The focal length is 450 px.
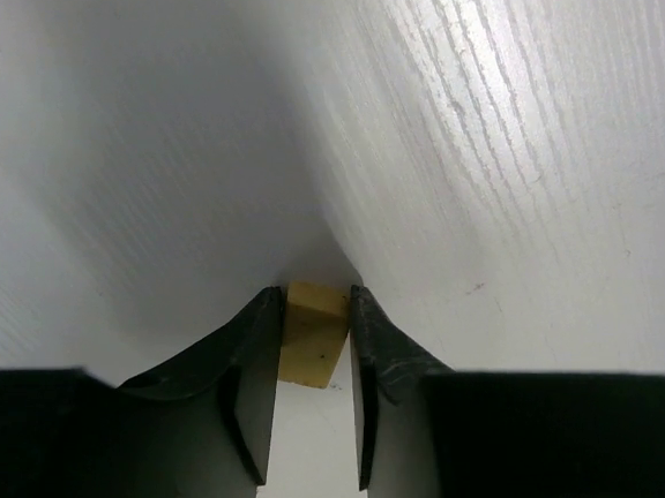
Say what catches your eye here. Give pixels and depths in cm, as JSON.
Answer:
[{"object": "tan block", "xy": [315, 339], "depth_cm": 14.3}]

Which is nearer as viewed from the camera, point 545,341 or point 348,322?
point 348,322

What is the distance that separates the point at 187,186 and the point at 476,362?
0.387ft

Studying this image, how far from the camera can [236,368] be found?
0.088 m

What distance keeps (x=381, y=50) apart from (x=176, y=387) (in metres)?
0.092

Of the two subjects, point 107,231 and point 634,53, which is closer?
point 634,53

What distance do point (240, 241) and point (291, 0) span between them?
68 mm

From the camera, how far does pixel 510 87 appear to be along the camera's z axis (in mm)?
120

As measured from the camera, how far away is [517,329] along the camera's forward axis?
0.160 meters

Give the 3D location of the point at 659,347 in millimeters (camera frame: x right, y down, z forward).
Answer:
(121, 37, 166)

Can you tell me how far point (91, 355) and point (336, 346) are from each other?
8.8 cm

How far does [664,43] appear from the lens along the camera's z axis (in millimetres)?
116

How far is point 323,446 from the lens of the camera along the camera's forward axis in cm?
18.7

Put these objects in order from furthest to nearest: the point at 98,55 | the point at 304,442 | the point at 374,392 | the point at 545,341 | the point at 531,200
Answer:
the point at 304,442, the point at 545,341, the point at 531,200, the point at 98,55, the point at 374,392

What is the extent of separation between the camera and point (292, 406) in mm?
175

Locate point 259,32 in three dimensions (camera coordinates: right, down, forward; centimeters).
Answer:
(-1.8, -5.4, 11.2)

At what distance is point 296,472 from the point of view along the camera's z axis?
0.635 ft

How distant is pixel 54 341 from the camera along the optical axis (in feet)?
0.514
